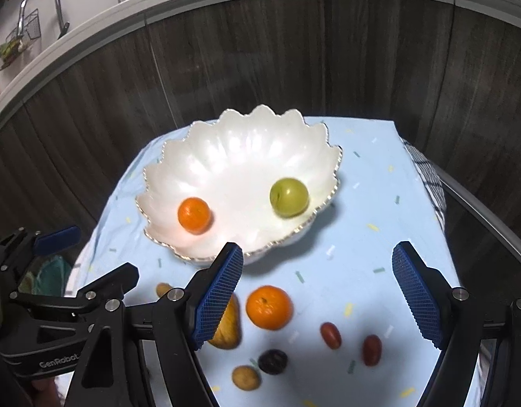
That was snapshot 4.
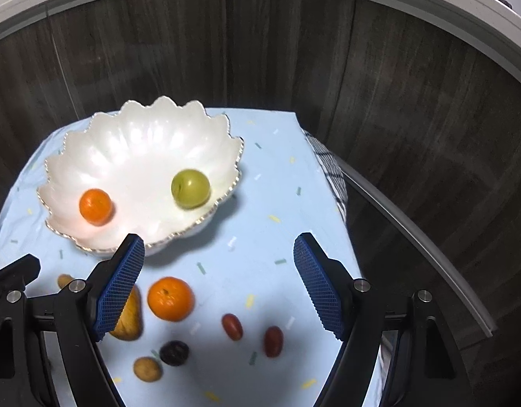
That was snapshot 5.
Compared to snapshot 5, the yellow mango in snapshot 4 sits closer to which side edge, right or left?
right

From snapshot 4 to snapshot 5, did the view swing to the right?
yes

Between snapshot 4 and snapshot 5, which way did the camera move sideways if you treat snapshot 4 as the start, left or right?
right

